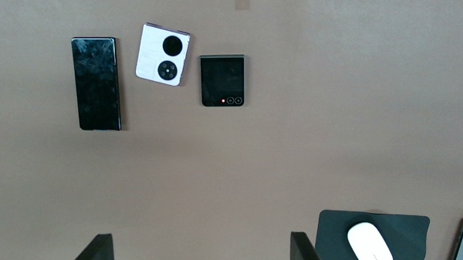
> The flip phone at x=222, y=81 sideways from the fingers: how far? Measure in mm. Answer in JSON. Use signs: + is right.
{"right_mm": 10}
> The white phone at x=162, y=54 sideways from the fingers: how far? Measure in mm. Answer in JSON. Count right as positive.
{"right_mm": -86}
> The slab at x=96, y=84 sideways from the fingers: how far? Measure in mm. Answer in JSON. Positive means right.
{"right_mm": -201}
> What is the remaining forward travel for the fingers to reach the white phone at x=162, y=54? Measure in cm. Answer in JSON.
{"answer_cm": 32.8}
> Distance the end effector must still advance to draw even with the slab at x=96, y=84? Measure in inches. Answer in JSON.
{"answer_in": 13.6}
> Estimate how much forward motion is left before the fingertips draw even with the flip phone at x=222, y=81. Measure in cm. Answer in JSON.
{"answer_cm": 33.8}
